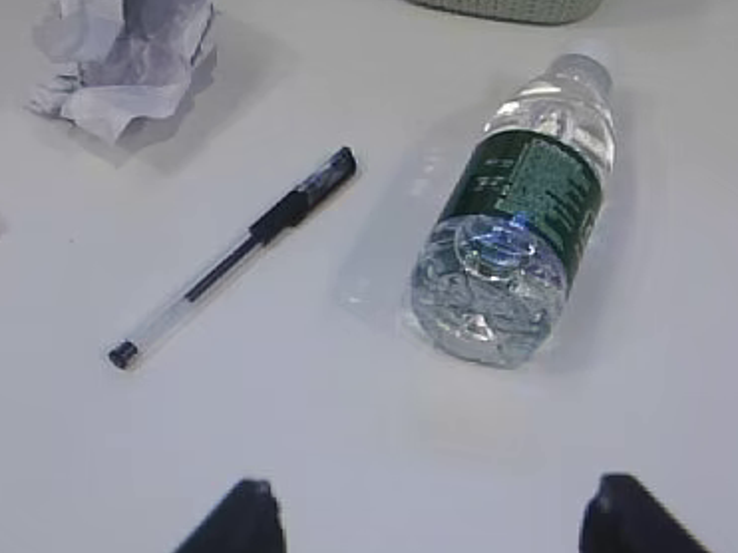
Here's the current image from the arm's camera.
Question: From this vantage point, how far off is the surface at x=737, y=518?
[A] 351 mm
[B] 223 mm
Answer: A

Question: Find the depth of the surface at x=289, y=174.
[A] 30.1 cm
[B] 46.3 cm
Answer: B

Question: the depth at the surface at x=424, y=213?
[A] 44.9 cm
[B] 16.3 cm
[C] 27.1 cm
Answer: A

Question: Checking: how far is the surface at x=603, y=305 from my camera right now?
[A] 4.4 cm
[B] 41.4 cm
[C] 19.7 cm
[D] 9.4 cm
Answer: B

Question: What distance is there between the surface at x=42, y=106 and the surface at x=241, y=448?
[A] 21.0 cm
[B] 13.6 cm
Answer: A

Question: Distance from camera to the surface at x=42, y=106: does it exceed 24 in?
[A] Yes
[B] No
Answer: B

